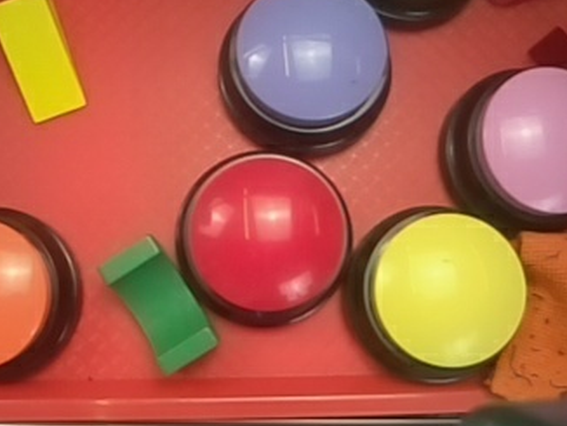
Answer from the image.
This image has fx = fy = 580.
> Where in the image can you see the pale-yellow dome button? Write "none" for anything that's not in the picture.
(447,291)
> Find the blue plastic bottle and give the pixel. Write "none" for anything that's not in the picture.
none
